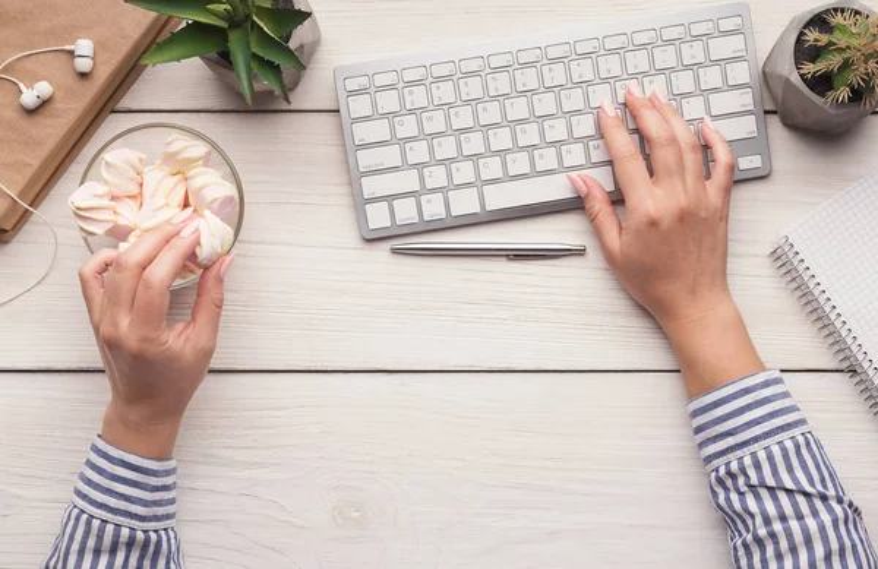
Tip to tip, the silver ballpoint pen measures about 13.2 centimetres.
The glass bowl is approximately 11.1 centimetres in width.
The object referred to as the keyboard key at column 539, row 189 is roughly 8.8 centimetres long.
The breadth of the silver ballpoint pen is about 0.9 centimetres.
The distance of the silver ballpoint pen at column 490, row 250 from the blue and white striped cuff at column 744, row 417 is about 20.3 centimetres.
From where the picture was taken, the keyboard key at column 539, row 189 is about 84.8 centimetres away.
